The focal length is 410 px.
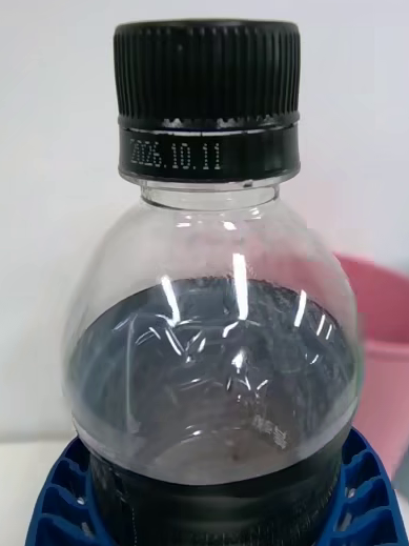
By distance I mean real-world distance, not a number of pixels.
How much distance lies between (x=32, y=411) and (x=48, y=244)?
0.550 ft

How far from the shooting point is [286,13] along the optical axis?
12.34 inches

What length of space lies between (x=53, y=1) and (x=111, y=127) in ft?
0.272

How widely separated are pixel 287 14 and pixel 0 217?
0.869 feet

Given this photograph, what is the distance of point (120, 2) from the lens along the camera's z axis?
29.2 centimetres

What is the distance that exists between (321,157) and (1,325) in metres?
0.309

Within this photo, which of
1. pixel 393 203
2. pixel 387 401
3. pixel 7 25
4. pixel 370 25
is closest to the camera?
pixel 387 401

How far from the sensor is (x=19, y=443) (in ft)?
1.304

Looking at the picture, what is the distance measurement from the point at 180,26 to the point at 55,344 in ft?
1.123

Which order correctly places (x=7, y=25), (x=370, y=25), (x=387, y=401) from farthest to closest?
(x=370, y=25), (x=7, y=25), (x=387, y=401)

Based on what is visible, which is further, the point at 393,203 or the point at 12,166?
the point at 393,203

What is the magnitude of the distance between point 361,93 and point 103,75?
206 millimetres

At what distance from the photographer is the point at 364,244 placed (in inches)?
15.60

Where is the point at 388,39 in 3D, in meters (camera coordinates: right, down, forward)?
(0.147, -0.187, 0.334)

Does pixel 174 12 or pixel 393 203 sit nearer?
pixel 174 12

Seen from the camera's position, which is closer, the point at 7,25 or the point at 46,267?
the point at 7,25

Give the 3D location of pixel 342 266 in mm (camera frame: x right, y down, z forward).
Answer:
(121, -5, 360)

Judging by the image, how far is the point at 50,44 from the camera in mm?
292

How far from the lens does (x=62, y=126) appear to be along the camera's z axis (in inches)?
12.27

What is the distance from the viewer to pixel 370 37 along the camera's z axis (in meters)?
0.330

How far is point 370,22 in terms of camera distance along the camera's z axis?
0.327 meters

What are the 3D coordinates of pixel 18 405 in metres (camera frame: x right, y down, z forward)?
(-0.174, 0.125, 0.386)

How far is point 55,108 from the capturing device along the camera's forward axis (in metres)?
0.307
